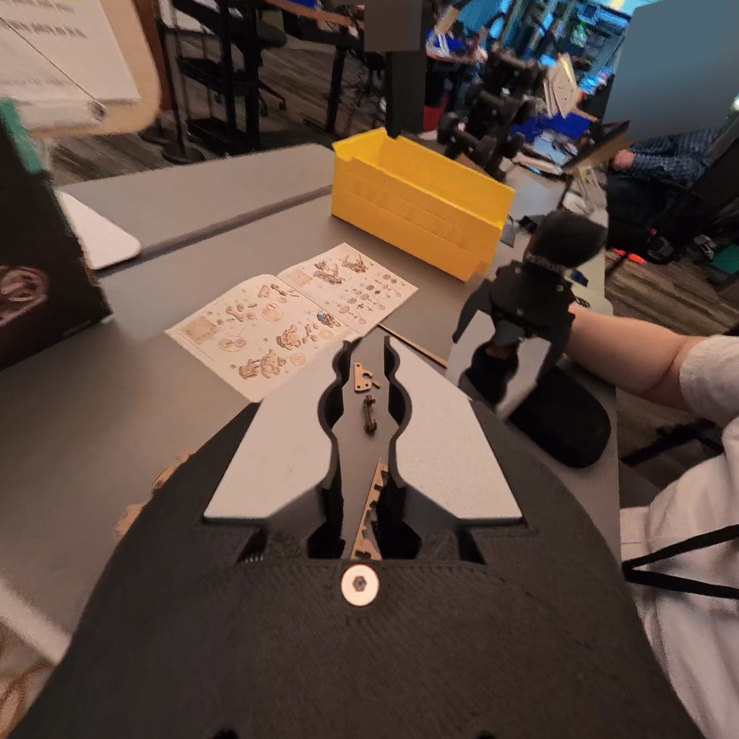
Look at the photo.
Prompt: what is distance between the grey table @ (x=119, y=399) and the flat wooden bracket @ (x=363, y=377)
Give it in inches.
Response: roughly 8.5 inches

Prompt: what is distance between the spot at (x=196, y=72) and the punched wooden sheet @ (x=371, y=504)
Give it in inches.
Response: roughly 102.7 inches

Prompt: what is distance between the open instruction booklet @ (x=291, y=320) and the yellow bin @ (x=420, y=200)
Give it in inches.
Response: roughly 11.2 inches

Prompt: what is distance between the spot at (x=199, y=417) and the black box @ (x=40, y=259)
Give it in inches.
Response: roughly 6.1 inches

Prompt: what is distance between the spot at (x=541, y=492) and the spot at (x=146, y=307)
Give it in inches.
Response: roughly 14.8 inches

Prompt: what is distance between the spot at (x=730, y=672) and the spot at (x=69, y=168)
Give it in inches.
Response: roughly 101.5 inches

